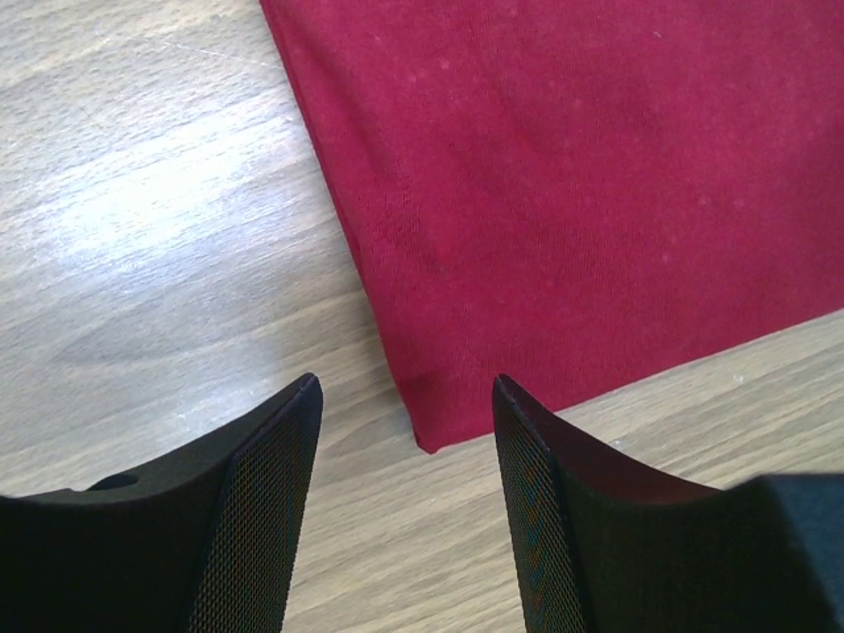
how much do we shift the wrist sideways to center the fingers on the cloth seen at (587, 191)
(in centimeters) From here, 6.1 cm right.
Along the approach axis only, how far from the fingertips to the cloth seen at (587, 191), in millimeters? The cloth seen at (587, 191): 65 mm.
